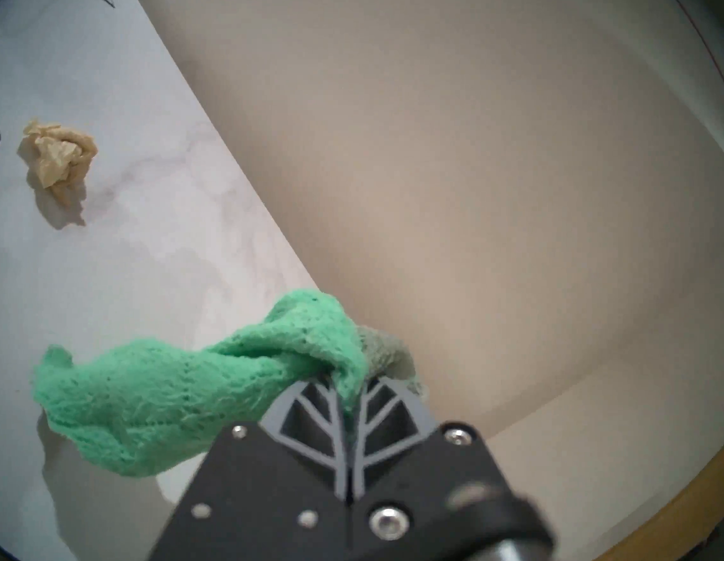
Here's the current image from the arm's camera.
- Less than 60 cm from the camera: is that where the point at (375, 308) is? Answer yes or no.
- No
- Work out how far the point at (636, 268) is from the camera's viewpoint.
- ~100.0 cm
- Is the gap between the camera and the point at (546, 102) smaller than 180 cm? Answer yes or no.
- Yes
